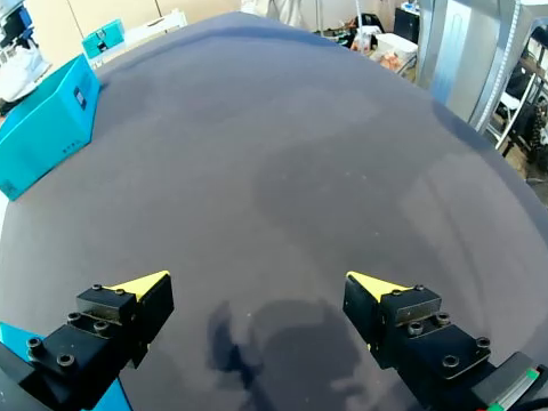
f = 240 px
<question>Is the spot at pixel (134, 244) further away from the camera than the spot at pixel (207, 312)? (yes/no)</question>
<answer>Yes.</answer>
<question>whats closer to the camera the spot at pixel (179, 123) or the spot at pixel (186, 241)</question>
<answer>The spot at pixel (186, 241).</answer>
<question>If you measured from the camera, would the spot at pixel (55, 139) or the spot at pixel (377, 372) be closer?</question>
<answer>The spot at pixel (377, 372).</answer>
